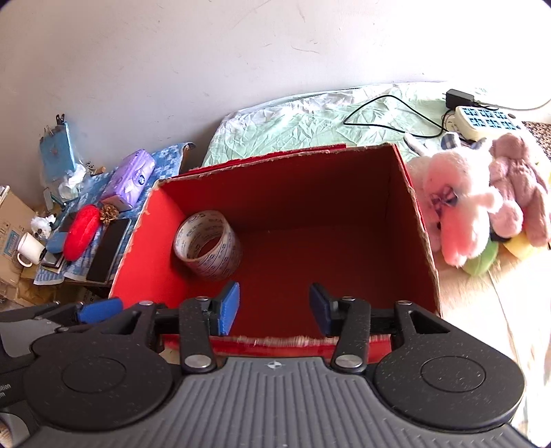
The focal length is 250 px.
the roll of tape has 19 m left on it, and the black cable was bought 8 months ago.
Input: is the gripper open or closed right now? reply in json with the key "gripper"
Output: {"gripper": "open"}
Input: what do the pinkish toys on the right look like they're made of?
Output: they look like they're made of soft plush fabric.
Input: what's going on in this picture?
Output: a black two-fingered gripper is in front of an open red box with a roll of tape inside, with plush toys to the right and assorted items on a blue patterned cloth to the left.
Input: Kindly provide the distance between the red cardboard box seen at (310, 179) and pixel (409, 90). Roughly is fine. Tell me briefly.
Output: The distance is about 45 centimetres.
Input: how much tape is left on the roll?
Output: 19 m
